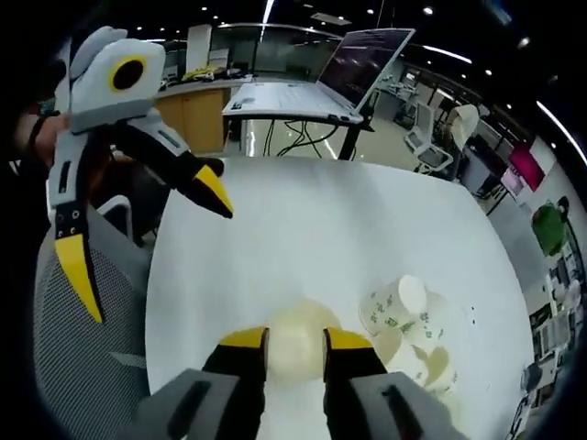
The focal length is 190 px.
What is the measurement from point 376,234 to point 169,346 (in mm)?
387

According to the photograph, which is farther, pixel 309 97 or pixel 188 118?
pixel 188 118

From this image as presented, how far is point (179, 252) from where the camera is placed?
25.5 centimetres

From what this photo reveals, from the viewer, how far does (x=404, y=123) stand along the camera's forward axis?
11.846 ft

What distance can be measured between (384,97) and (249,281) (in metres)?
4.713

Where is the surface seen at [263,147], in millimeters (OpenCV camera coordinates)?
(-297, -832, 1721)

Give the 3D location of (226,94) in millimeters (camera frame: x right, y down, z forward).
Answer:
(-568, -1150, 1226)

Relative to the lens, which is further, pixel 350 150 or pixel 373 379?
pixel 350 150

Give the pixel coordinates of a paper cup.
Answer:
[295, 346]

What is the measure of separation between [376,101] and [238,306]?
4.612 m

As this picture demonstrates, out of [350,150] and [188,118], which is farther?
[188,118]

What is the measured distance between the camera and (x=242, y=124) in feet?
4.643

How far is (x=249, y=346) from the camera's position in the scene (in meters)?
0.086

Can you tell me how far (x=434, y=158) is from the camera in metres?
1.333

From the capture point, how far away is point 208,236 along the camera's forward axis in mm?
282

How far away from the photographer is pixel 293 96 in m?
0.360

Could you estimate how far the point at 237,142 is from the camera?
1.692m

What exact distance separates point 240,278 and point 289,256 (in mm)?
79
